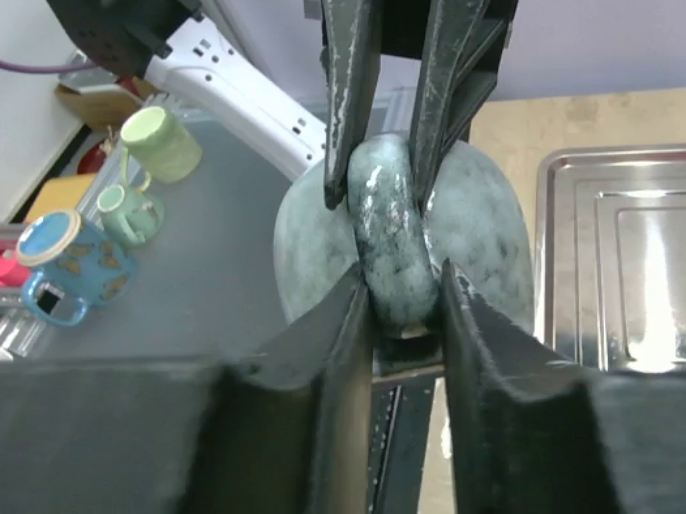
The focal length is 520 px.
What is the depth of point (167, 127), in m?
0.747
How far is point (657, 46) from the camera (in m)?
0.658
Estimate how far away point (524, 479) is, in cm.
3.8
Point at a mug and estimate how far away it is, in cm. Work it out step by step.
Location: (69, 253)
Endpoints: (26, 229), (103, 306)
Apparent size = √((103 - 26)² + (306 - 229)²) = 109 px
Real size ≈ 13.2 cm
Depth = focal length × real size / apparent size = 520 × 13.2 / 109 = 63.0 cm
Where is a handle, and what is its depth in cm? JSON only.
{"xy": [31, 286], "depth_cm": 61.1}
